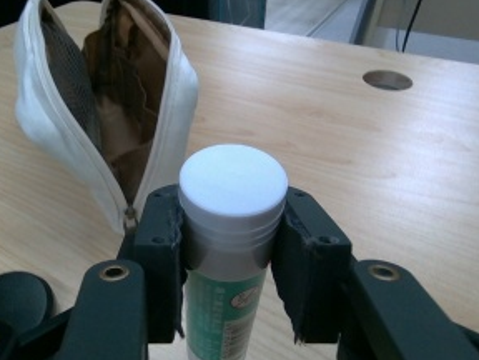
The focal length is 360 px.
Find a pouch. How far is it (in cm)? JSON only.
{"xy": [108, 94], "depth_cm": 36.9}
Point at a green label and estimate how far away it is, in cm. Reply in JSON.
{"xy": [223, 302], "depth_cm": 9.4}
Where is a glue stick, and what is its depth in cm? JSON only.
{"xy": [243, 227], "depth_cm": 7.7}
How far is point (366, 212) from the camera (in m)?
0.245
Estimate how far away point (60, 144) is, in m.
0.177
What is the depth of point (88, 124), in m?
0.239
